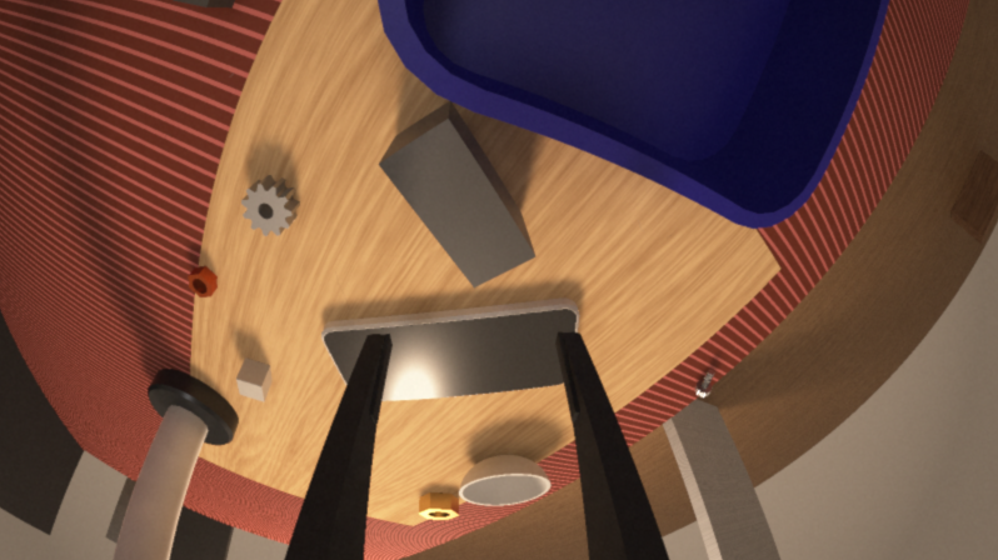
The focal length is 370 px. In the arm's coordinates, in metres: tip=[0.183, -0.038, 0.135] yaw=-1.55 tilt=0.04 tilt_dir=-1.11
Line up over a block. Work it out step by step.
Block: pixel (458, 195)
Spot straight below the gripper: (469, 260)
Offset right in the image ~ -0.005 m
Offset up in the image ~ 0.050 m
Image right, in the arm's axes = (cos(yaw), sin(yaw)) = (cos(-1.55), sin(-1.55)) = (0.021, -1.000)
Image up, in the arm's axes = (-sin(yaw), cos(yaw)) = (1.000, 0.021)
Move = offset right * image right + offset up * image up = -0.005 * (0.021, -1.000) + 0.050 * (1.000, 0.021) = (0.050, 0.006) m
New position = tip + move = (0.183, -0.038) + (0.050, 0.006) = (0.233, -0.032) m
Distance to move = sqrt(0.050**2 + 0.006**2) = 0.050 m
Lined up before the move (within 0.02 m)? 0.050 >= 0.02, so no
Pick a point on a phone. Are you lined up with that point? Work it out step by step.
Phone: pixel (462, 349)
Spot straight below the gripper: (469, 260)
Offset right in the image ~ -0.005 m
Offset up in the image ~ -0.053 m
Image right, in the arm's axes = (cos(yaw), sin(yaw)) = (cos(-1.55), sin(-1.55)) = (0.021, -1.000)
Image up, in the arm's axes = (-sin(yaw), cos(yaw)) = (1.000, 0.021)
Move = offset right * image right + offset up * image up = -0.005 * (0.021, -1.000) + (-0.053) * (1.000, 0.021) = (-0.053, 0.004) m
New position = tip + move = (0.183, -0.038) + (-0.053, 0.004) = (0.130, -0.034) m
Distance to move = sqrt((-0.053)**2 + 0.004**2) = 0.053 m
Lined up (within 0.02 m)? 0.053 >= 0.02, so no
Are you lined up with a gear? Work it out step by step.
Gear: pixel (279, 204)
Spot straight below the gripper: (469, 260)
Offset right in the image ~ -0.083 m
Offset up in the image ~ 0.040 m
Image right, in the arm's axes = (cos(yaw), sin(yaw)) = (cos(-1.55), sin(-1.55)) = (0.021, -1.000)
Image up, in the arm's axes = (-sin(yaw), cos(yaw)) = (1.000, 0.021)
Move = offset right * image right + offset up * image up = -0.083 * (0.021, -1.000) + 0.040 * (1.000, 0.021) = (0.038, 0.084) m
New position = tip + move = (0.183, -0.038) + (0.038, 0.084) = (0.221, 0.046) m
Distance to move = sqrt(0.038**2 + 0.084**2) = 0.092 m
Lined up (within 0.02 m)? 0.092 >= 0.02, so no
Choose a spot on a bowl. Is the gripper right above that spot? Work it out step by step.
Bowl: pixel (504, 485)
Spot straight below the gripper: (469, 260)
Offset right in the image ~ 0.031 m
Offset up in the image ~ -0.252 m
Image right, in the arm's axes = (cos(yaw), sin(yaw)) = (cos(-1.55), sin(-1.55)) = (0.021, -1.000)
Image up, in the arm's axes = (-sin(yaw), cos(yaw)) = (1.000, 0.021)
Move = offset right * image right + offset up * image up = 0.031 * (0.021, -1.000) + (-0.252) * (1.000, 0.021) = (-0.251, -0.036) m
New position = tip + move = (0.183, -0.038) + (-0.251, -0.036) = (-0.068, -0.074) m
Distance to move = sqrt((-0.251)**2 + (-0.036)**2) = 0.254 m
Lined up (within 0.02 m)? 0.254 >= 0.02, so no
